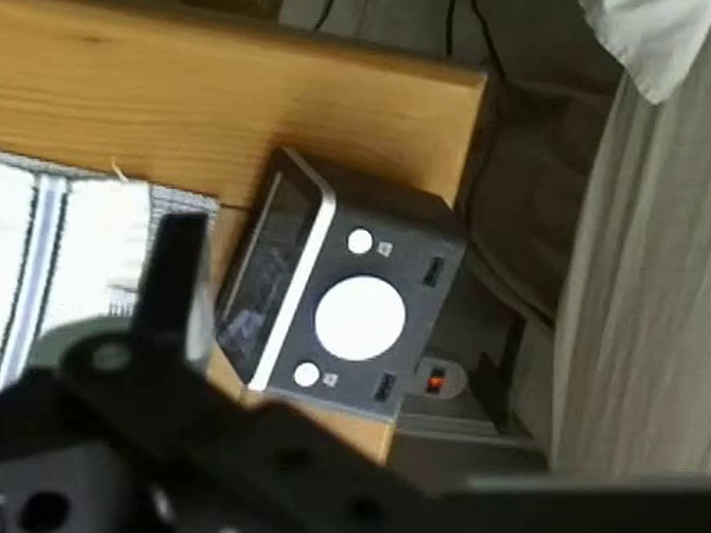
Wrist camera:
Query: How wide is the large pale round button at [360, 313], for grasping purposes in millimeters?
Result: 39 mm.
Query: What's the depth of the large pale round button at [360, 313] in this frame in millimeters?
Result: 458 mm.
